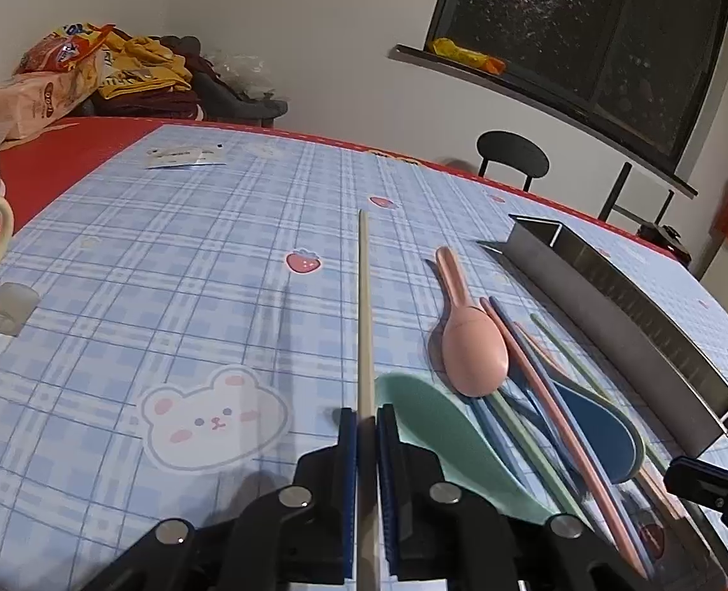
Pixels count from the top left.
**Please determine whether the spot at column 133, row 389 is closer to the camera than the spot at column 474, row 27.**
Yep

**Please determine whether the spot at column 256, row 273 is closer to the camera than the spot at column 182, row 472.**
Nope

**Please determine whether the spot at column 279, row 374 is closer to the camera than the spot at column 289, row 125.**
Yep

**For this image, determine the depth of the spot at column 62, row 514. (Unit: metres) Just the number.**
0.099

